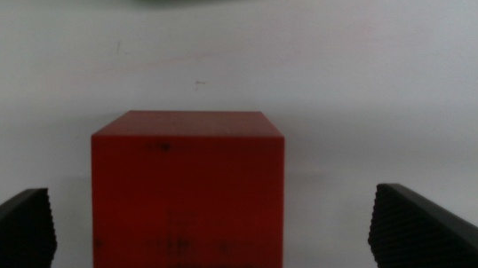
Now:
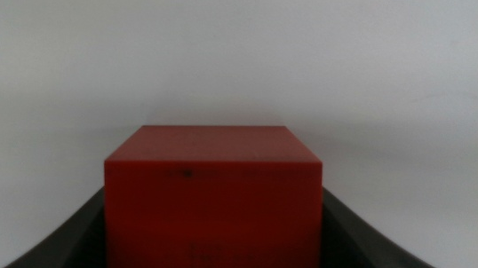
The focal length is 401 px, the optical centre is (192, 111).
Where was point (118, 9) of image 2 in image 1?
out of view
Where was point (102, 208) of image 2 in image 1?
on the gripper
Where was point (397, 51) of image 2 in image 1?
out of view
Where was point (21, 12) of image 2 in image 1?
out of view
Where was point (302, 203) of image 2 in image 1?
on the gripper
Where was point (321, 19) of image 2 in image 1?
out of view
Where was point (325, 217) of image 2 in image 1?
on the gripper
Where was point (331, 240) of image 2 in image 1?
on the gripper
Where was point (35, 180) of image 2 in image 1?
out of view
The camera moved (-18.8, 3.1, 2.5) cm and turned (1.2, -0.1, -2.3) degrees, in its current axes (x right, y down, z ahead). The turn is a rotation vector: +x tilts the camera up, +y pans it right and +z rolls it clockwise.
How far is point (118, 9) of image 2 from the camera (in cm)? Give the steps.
Match in image 1: out of view, so can't triangulate
Estimated depth ~ 12.5 cm
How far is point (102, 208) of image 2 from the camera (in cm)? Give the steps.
Match in image 1: it moves with the camera, so can't triangulate
Estimated depth ~ 10.0 cm
